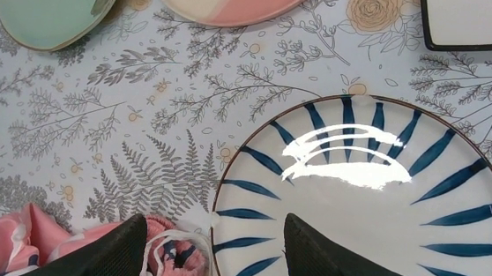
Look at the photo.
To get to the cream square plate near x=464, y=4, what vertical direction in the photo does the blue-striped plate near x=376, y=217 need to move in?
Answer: Up
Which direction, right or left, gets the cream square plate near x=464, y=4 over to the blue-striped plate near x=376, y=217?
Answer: Left
